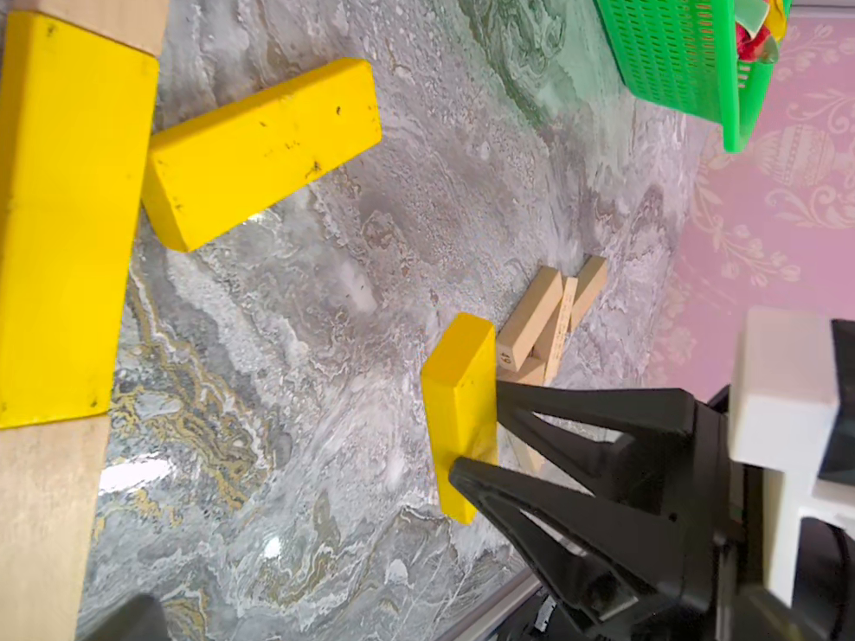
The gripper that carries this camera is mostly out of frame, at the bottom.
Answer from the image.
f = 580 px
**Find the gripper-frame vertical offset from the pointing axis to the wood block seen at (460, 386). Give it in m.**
down 0.026

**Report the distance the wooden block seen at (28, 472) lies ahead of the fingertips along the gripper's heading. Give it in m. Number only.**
0.049

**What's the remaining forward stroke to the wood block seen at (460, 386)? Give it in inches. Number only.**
3.8

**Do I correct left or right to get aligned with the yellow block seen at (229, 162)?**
left

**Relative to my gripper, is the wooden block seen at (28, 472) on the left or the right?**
left

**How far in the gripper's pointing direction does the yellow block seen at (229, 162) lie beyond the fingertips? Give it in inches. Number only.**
4.3

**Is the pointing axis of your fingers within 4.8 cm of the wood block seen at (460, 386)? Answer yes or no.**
yes

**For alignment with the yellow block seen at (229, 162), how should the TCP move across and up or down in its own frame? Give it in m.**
left 0.066, up 0.041

